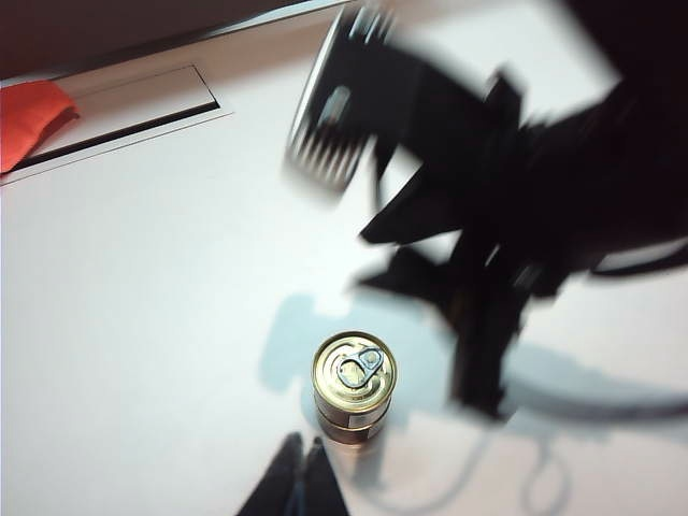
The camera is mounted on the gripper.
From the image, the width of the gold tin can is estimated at 0.049 m.
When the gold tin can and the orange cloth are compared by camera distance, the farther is the orange cloth.
